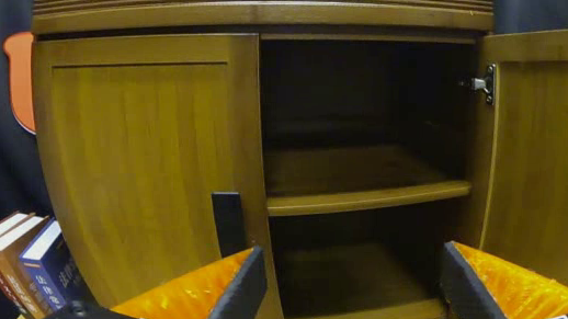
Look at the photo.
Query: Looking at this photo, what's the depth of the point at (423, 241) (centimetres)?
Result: 56.8
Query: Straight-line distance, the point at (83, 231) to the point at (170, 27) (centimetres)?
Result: 30.0
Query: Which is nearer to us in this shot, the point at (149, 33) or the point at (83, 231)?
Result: point at (149, 33)
